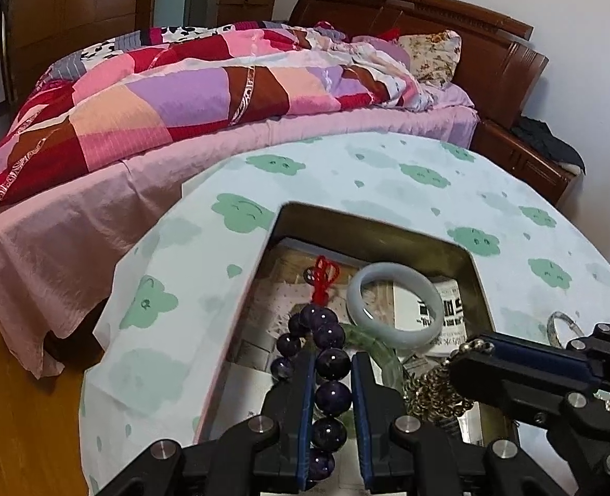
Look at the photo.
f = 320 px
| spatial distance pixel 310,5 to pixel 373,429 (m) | 2.875 |
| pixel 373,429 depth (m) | 0.073 |
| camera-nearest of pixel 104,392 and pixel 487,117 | pixel 104,392 |
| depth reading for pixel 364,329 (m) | 0.193 |
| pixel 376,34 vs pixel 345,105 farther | pixel 376,34 |
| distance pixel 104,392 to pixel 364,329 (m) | 0.175 |
